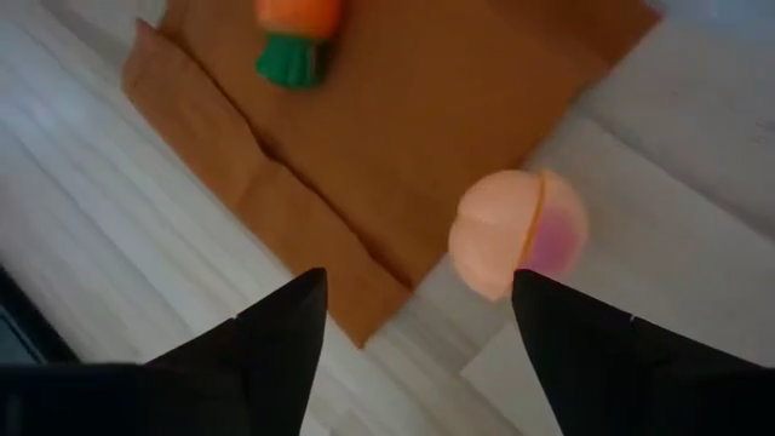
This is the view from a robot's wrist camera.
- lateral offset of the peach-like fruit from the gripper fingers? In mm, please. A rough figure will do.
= right by 34
